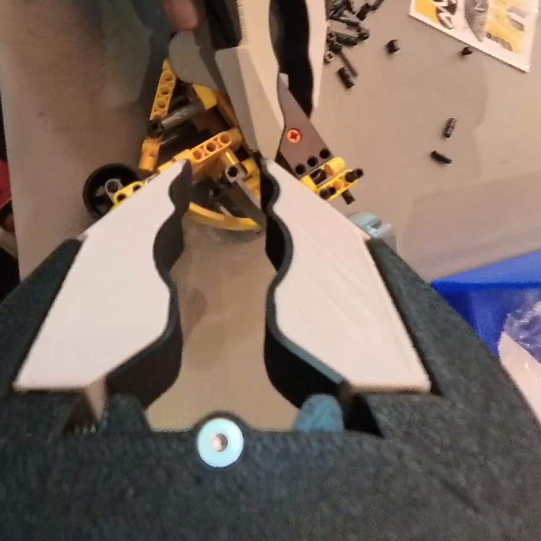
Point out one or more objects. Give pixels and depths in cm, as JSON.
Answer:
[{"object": "model", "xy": [208, 146], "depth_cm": 17.2}]

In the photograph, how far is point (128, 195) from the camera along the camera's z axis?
0.161 meters

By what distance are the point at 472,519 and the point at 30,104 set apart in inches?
9.67

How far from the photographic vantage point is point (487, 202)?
1.084 feet

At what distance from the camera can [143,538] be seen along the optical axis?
0.160 ft

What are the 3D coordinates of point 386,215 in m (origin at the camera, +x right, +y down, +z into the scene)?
(0.085, -0.045, 0.293)

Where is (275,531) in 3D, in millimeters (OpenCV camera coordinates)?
(0, 29, 51)

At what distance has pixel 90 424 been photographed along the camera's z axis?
0.216 ft

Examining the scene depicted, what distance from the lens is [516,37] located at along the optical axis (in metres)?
0.331

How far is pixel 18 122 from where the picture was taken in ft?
0.625

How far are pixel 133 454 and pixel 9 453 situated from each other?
0.019 meters

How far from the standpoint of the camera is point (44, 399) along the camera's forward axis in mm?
62

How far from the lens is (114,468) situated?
5.3cm
